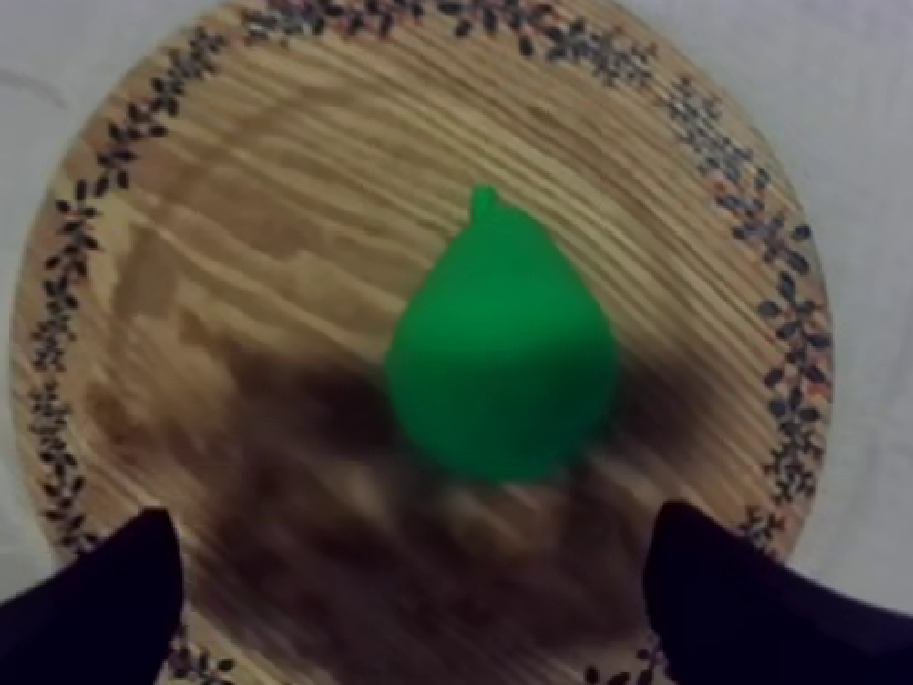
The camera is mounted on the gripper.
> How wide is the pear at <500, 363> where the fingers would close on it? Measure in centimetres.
Around 6.6 cm, I'd say.
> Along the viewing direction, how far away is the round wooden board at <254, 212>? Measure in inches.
Its depth is about 10.0 in.
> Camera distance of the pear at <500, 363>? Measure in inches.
It's 7.4 in away.
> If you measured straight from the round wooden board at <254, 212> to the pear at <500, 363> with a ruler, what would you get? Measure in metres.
roughly 0.117 m
